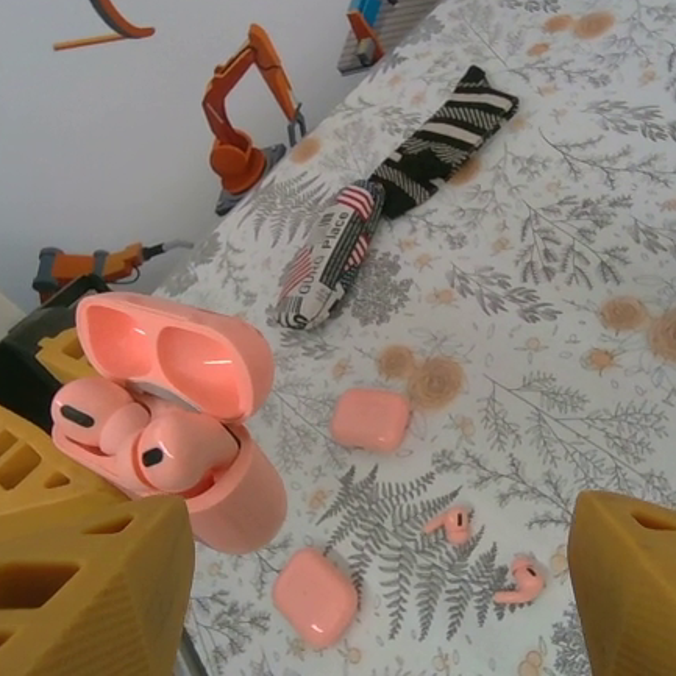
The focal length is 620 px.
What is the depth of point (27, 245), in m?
0.67
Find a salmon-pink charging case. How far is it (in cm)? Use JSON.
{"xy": [149, 344], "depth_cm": 13.4}
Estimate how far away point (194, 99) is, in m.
0.71
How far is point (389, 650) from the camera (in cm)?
37.4
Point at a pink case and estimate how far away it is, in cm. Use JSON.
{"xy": [316, 597], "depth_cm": 39.4}
